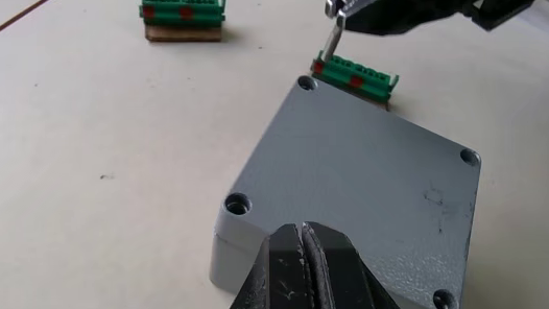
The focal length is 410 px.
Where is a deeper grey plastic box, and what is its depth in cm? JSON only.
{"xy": [339, 163], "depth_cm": 13.8}
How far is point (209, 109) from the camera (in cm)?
21.8
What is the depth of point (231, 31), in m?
0.25
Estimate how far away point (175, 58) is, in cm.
23.3
